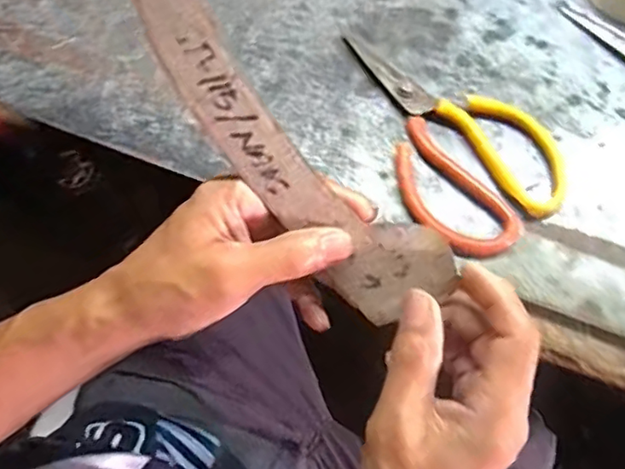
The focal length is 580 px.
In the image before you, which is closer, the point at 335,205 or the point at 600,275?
the point at 335,205

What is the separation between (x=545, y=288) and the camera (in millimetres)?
334

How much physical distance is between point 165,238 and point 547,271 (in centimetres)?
21.9

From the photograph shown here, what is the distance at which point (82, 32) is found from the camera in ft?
1.377

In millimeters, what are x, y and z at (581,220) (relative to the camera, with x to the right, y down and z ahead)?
(167, -9, 348)

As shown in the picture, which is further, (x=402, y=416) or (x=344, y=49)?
(x=344, y=49)

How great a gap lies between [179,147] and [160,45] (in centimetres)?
13.1

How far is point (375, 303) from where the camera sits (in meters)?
0.299

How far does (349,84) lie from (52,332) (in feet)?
0.782

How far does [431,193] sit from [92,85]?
0.244 metres

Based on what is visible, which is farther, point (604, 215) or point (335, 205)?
point (604, 215)

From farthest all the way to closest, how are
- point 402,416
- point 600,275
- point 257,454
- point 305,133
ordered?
1. point 257,454
2. point 305,133
3. point 600,275
4. point 402,416

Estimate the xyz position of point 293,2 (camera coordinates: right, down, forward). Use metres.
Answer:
(-0.014, -0.170, 0.419)

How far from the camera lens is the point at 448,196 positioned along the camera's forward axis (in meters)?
0.363

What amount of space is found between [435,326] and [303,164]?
97mm

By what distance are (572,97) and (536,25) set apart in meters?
0.062

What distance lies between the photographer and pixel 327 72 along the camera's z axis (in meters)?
0.398

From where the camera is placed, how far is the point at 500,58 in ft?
1.289

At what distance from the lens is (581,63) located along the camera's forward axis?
38.7 centimetres

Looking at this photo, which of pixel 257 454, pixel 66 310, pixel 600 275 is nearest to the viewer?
pixel 66 310

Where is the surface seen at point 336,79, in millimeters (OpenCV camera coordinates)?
(17, -108, 396)

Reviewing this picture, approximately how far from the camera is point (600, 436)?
1.068 meters

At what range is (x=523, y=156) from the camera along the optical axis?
0.366m
